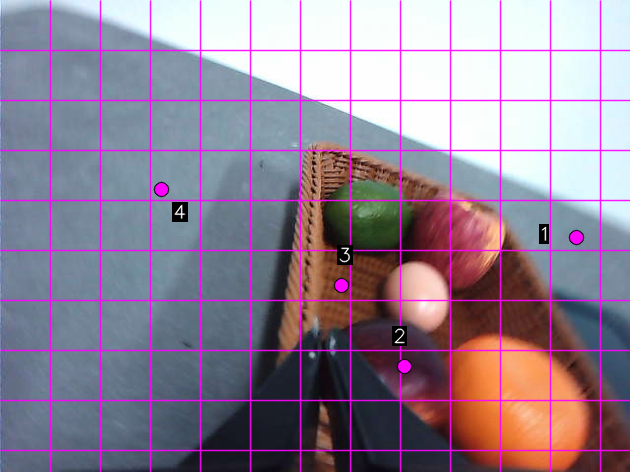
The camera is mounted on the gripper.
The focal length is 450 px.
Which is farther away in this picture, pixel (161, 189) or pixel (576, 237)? Probably pixel (576, 237).
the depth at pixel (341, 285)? 12.9 in.
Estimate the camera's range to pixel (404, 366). Pixel (404, 366) sits about 7.9 in away.
